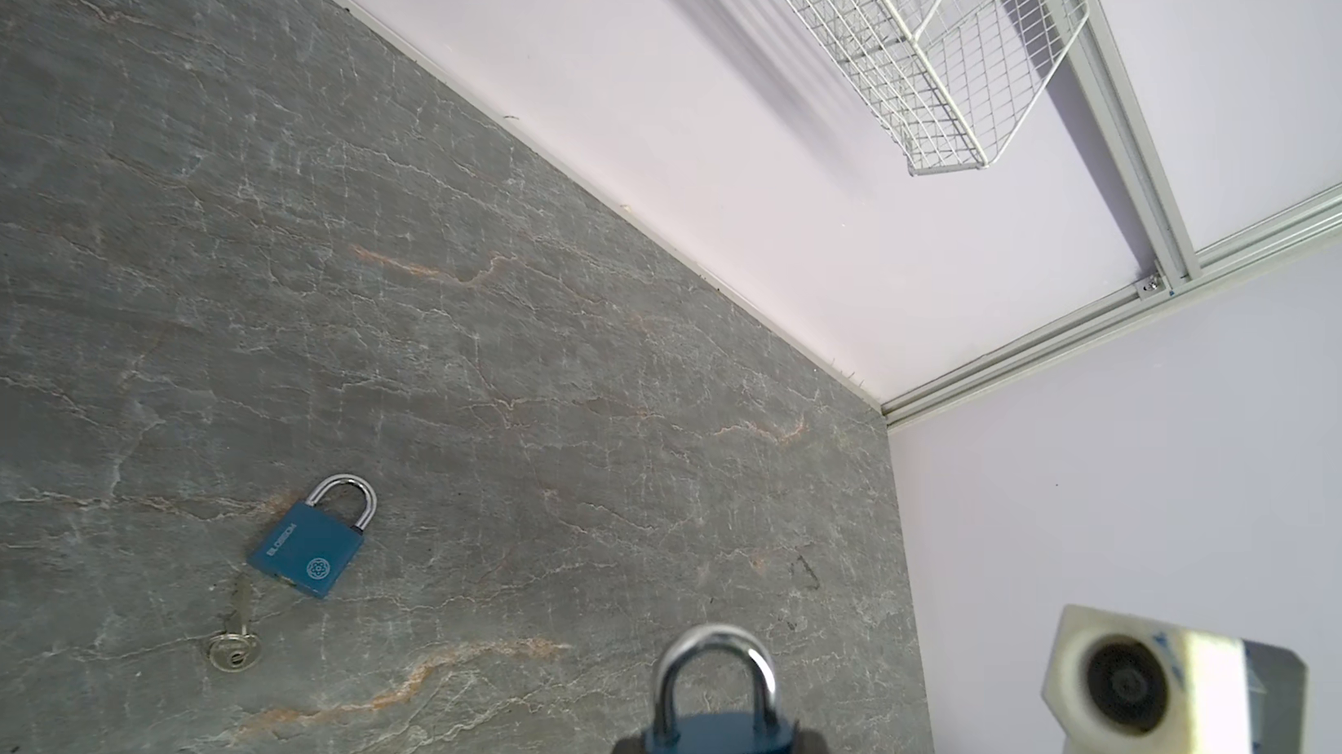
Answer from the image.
Q1. Which half of the frame is the better place to drop a tool that must not touch the blue padlock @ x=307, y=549, right or left?
A1. right

Q2. Which direction would be a mistaken instruction for sliding from the silver shackle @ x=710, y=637 over to the blue padlock in this image, right or left?
A2. right

Q3. Assuming the silver shackle and the blue padlock were identical in real size, which would cover more pixels, the silver shackle or the blue padlock?
A3. the silver shackle

